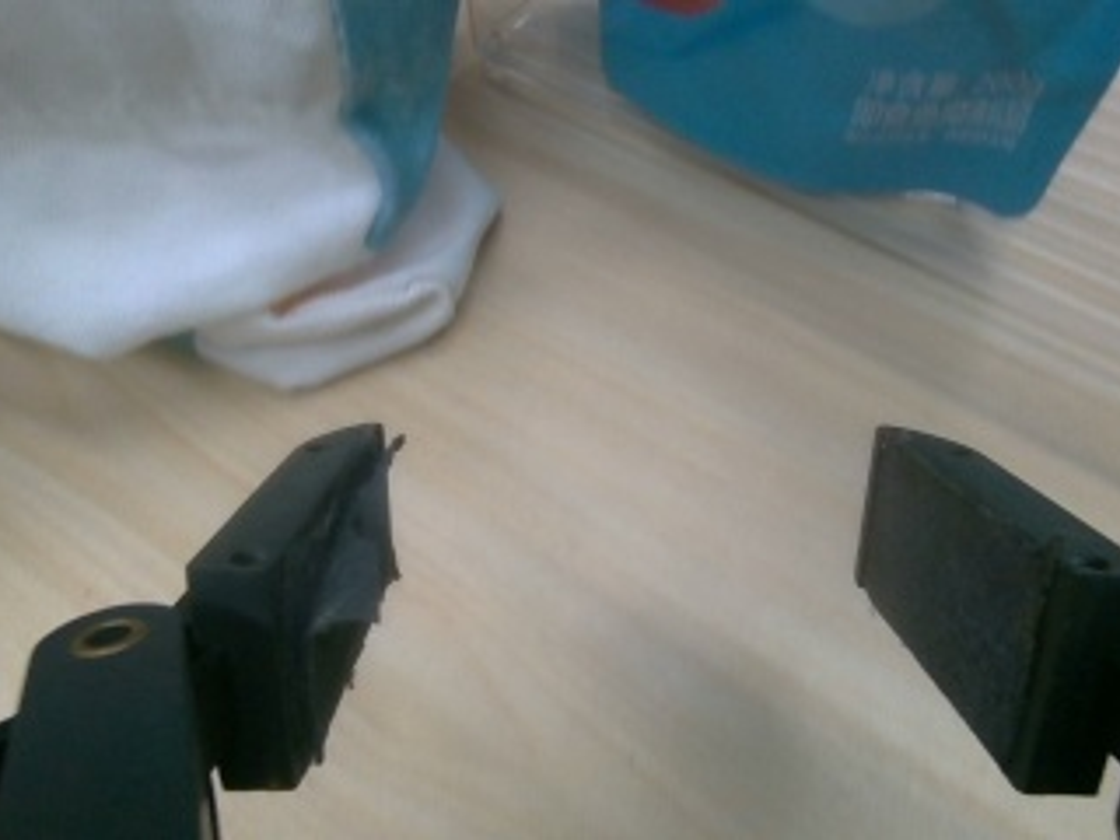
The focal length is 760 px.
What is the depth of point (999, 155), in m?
0.16
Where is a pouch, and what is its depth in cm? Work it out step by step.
Position in the image: (866, 89)
Endpoints: (638, 108), (1097, 108)
Span in pixels = 1097 - 638 = 459 px
True span ≈ 10.6 cm
Distance = focal length * true span / span in pixels = 760 * 10.6 / 459 = 17.6 cm
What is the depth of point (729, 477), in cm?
15.7
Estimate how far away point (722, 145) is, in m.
0.19
